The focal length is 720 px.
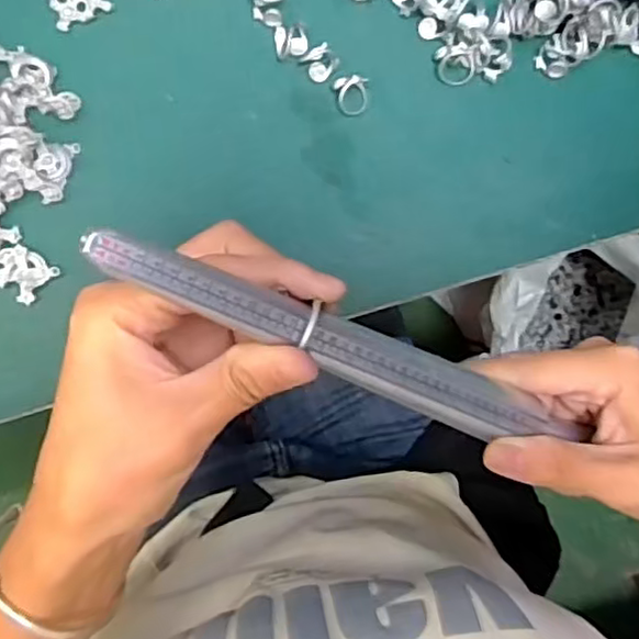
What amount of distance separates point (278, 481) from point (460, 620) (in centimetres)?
28.7

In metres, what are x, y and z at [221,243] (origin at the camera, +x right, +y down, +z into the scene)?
(-0.033, -0.026, 0.239)

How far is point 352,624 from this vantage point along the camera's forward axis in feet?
0.882

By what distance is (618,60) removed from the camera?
0.435 metres

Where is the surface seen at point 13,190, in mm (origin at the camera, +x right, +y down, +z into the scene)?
(-175, -74, 403)

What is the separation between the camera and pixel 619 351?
279 mm

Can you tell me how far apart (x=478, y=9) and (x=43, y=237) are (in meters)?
0.289

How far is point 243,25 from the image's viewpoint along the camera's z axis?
0.421 metres

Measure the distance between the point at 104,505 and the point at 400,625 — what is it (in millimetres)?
122

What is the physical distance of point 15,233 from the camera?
41.3 cm

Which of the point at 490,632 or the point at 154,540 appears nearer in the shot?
the point at 490,632

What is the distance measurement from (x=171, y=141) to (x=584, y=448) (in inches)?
11.23

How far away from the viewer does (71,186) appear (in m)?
0.418

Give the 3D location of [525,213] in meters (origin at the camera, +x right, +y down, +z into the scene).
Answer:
(0.125, -0.064, 0.441)

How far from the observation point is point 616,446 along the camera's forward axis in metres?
0.274

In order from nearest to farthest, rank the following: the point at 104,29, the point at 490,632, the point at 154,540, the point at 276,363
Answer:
1. the point at 276,363
2. the point at 490,632
3. the point at 104,29
4. the point at 154,540

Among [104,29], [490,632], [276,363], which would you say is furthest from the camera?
[104,29]

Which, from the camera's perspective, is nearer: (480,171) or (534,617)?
(534,617)

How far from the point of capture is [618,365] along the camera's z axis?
27.6 cm

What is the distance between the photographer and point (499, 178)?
1.428 feet

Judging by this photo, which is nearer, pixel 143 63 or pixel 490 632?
pixel 490 632

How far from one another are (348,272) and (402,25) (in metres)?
0.149
